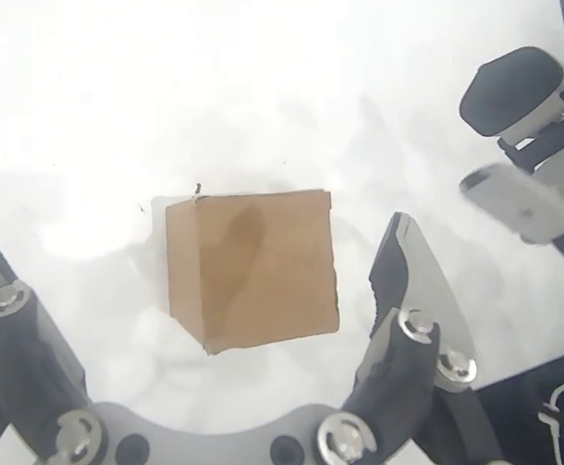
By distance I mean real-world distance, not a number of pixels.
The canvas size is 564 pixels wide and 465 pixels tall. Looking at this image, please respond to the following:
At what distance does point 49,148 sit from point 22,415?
0.680ft

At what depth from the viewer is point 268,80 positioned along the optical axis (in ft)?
0.955

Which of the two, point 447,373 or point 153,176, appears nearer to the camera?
point 447,373

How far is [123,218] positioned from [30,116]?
91 millimetres

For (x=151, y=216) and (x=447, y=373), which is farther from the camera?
(x=151, y=216)

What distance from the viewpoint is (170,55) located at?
251mm

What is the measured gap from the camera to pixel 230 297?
188 mm

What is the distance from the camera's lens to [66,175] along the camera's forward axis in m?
0.217

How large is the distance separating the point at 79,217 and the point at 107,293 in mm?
55

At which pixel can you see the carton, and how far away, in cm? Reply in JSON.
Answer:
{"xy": [251, 272], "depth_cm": 19.4}

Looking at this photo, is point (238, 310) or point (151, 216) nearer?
point (238, 310)

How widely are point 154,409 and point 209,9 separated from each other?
0.300 meters

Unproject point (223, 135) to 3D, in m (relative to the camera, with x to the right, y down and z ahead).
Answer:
(-0.044, -0.074, 0.272)

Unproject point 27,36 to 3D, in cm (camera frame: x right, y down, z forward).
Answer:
(-16.7, -13.0, 20.3)

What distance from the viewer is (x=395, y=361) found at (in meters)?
0.083

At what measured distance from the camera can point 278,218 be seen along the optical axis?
20.1cm

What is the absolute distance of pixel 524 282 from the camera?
0.452 metres

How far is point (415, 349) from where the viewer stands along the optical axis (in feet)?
0.281
